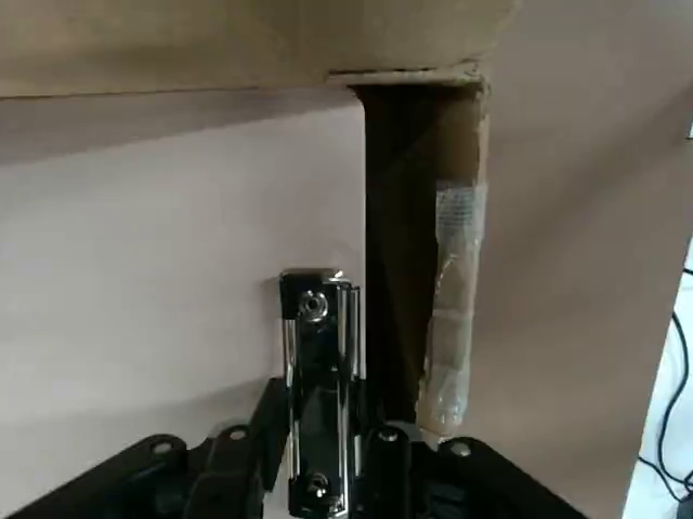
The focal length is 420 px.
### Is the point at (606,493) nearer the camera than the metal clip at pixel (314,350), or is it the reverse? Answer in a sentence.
When the point at (606,493) and the metal clip at pixel (314,350) are compared by distance to the camera, the closer is the metal clip at pixel (314,350).

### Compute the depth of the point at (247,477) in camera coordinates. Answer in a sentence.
The photo places the point at (247,477) at a depth of 8.9 centimetres.

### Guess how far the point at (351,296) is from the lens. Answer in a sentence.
From the viewpoint of this photo, the point at (351,296) is 14.3 centimetres away.

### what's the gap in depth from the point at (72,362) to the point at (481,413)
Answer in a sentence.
Relative to the point at (72,362), the point at (481,413) is further back by 30.6 centimetres.

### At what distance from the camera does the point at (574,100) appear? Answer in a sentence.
Along the camera's viewing axis, the point at (574,100) is 34.0 centimetres out.

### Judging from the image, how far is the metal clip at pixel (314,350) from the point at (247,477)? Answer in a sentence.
The segment joining the metal clip at pixel (314,350) and the point at (247,477) has a length of 5.6 centimetres.

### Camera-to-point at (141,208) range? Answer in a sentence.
The distance between the lens and the point at (141,208) is 15.6 centimetres.

